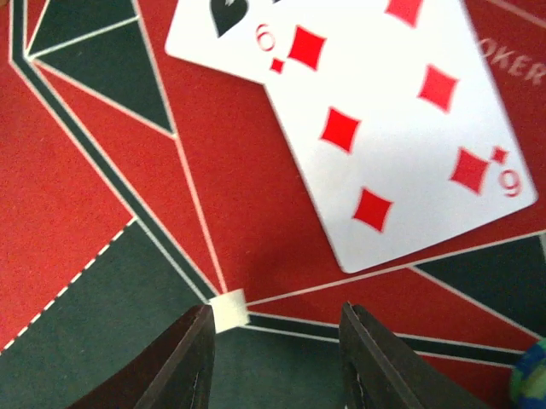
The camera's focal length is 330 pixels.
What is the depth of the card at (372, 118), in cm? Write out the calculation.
Physical span ~ 6.1 cm
Edges: (291, 150), (489, 73)
Apparent span = sqrt((489 - 291)**2 + (150 - 73)**2) = 212 px
Distance from the camera = focal length * physical span / apparent span = 330 * 6.1 / 212 = 9.5 cm
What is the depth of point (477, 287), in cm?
10.3
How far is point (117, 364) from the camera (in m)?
0.118
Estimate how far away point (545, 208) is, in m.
0.099
